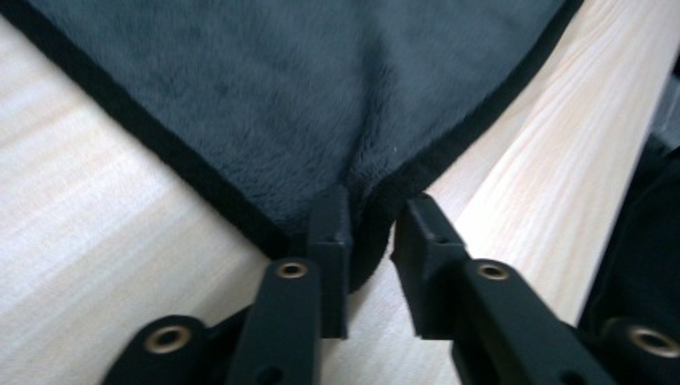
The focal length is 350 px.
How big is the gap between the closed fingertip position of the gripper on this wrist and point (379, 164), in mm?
21

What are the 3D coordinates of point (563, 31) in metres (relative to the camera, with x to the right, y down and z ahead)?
(0.138, -0.100, 0.213)

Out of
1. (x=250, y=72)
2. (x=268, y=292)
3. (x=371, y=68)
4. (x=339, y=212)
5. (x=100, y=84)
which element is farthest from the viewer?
(x=371, y=68)

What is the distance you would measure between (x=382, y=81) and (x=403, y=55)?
25 millimetres

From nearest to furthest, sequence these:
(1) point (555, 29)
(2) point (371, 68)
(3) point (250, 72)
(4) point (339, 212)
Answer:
(4) point (339, 212)
(3) point (250, 72)
(2) point (371, 68)
(1) point (555, 29)

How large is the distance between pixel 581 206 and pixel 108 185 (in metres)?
0.195

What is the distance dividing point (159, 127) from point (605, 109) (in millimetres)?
224

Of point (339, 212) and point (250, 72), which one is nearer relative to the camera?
point (339, 212)

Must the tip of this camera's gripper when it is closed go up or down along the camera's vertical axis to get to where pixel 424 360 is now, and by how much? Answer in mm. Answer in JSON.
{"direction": "down", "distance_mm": 49}

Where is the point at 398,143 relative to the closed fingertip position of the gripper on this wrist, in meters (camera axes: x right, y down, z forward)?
(0.013, -0.026, 0.021)

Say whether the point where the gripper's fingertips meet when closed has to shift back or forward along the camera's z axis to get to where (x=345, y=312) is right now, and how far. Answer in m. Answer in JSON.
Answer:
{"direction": "back", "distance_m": 0.037}

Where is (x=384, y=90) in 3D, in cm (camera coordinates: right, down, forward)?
(1.9, -4.3, 14.7)

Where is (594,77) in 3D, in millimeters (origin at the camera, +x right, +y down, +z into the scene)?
(150, -68, 204)

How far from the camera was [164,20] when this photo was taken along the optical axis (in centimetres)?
13.1

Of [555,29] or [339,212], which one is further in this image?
[555,29]

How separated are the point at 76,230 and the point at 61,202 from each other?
0.035 ft

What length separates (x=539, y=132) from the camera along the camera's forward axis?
174 millimetres

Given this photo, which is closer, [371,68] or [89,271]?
[89,271]

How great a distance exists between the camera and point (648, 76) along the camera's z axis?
21.7 centimetres

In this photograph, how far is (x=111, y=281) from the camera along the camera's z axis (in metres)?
0.104

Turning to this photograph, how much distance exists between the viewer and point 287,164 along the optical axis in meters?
0.117

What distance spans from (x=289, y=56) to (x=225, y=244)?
8.0cm

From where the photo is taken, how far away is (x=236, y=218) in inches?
4.06

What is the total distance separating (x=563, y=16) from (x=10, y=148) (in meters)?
0.286

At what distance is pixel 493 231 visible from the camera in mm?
143

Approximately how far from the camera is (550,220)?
0.153 m

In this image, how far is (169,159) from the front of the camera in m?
0.114
